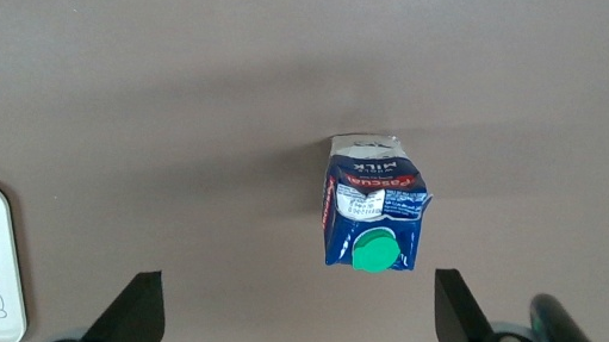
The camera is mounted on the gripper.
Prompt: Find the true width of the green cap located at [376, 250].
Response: 3.4 cm

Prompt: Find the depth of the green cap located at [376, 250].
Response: 32.1 cm

